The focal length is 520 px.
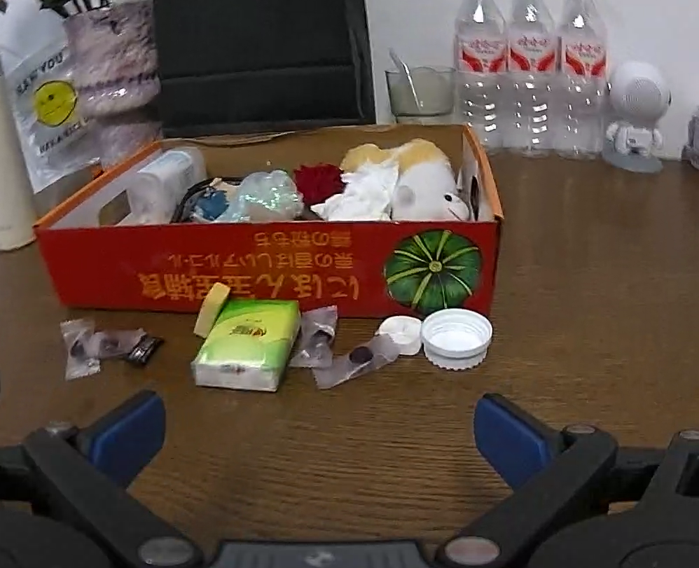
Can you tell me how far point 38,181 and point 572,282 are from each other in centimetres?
77.1

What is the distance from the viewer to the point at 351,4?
1.676 ft

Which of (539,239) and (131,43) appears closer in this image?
(539,239)

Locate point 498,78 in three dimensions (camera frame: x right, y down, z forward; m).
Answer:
(0.178, -0.240, 0.564)

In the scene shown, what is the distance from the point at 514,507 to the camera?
0.07 m

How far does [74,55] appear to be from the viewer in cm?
56.7

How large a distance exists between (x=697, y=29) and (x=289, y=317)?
2.086 ft

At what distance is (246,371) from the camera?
0.898 ft

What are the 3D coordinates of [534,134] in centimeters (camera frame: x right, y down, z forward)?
(23.1, -18.3, 59.9)

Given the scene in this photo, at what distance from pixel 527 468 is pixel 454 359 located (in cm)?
17.7

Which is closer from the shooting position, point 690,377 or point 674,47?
point 690,377

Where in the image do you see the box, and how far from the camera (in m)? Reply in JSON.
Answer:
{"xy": [264, 261], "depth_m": 0.317}

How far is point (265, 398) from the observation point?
0.908 ft

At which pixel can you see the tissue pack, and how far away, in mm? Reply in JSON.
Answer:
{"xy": [246, 345], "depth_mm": 286}

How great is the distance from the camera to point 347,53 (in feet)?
1.70

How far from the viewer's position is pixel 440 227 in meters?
0.29

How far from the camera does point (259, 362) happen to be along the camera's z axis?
274 mm

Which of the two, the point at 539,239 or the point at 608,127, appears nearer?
the point at 539,239

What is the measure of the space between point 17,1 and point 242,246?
0.75m
